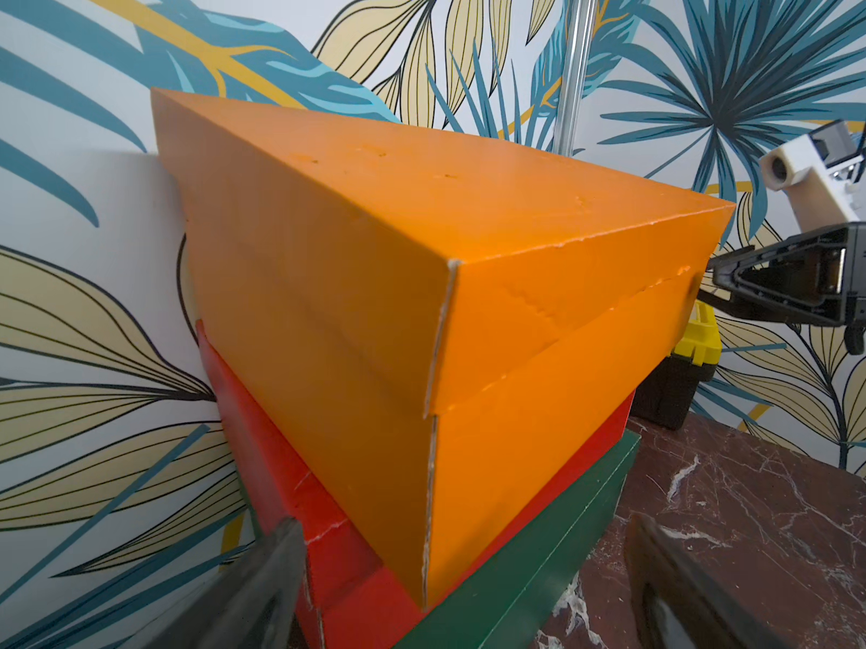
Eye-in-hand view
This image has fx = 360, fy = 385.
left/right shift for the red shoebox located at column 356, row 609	Left by 51 millimeters
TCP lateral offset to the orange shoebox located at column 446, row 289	Left by 3 millimeters
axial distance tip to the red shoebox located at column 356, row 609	37 millimeters
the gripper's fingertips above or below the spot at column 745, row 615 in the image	Above
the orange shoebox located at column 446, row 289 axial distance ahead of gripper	6 millimeters
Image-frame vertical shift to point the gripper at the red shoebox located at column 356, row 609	Down
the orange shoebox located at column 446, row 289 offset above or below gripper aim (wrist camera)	Up by 60 millimeters
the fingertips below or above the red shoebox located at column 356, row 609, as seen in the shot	Above
